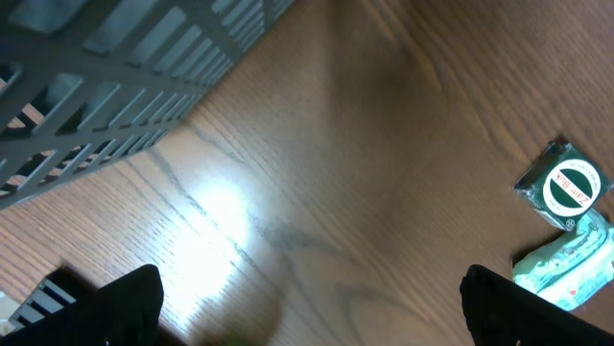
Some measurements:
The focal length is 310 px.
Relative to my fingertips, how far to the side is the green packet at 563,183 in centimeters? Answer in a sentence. Centering the tool tip on the green packet at 563,183 calls for a sideways translation of 24.5cm to the right.
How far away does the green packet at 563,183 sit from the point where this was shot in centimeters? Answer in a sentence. In this image, the depth of the green packet at 563,183 is roughly 29.7cm.
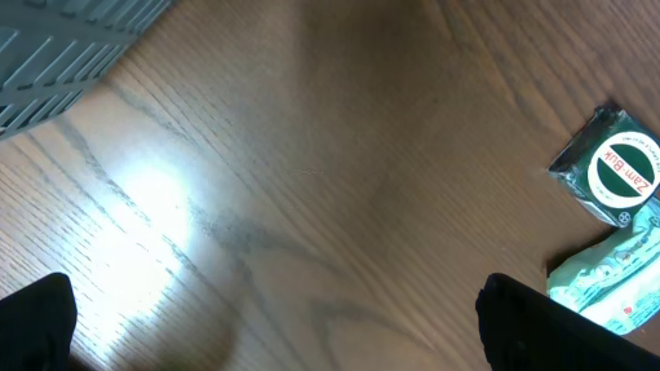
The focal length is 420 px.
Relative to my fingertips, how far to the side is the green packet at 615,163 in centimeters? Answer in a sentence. Centering the tool tip on the green packet at 615,163 calls for a sideways translation of 24.5cm to the right.
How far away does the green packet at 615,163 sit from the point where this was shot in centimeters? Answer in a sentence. In this image, the depth of the green packet at 615,163 is roughly 29.7cm.
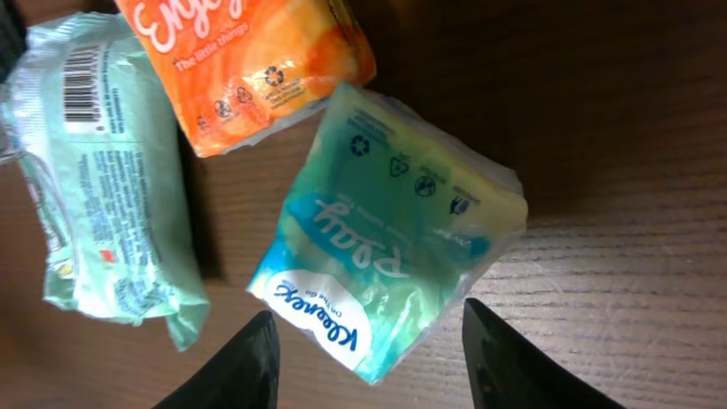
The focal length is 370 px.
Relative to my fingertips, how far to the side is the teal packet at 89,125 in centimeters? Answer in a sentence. Centering the tool tip on the teal packet at 89,125 calls for a sideways translation of 8.5cm to the left.
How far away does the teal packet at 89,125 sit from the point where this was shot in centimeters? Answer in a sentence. In this image, the depth of the teal packet at 89,125 is roughly 11.4cm.
